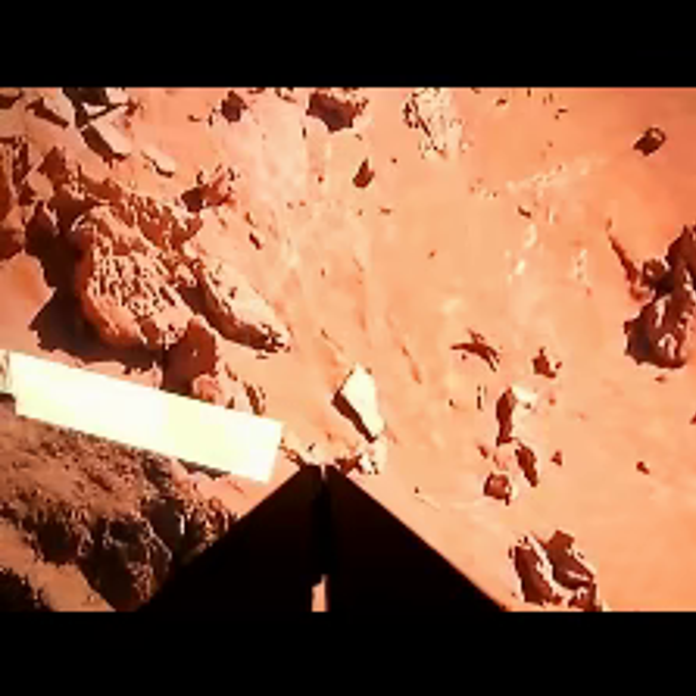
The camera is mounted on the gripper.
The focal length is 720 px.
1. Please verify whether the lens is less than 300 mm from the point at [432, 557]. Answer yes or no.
Yes.
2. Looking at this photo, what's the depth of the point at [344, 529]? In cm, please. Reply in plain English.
The distance from the camera to the point at [344, 529] is 12.6 cm.
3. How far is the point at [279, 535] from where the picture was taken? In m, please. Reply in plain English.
Looking through the camera, the point at [279, 535] is about 0.122 m away.
